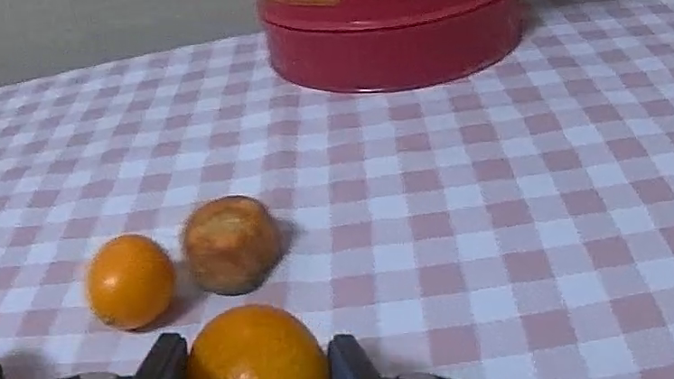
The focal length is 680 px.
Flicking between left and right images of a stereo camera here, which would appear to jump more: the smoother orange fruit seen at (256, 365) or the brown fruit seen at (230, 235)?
The smoother orange fruit
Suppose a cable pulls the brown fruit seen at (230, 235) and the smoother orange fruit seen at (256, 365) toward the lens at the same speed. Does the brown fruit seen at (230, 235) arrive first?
No
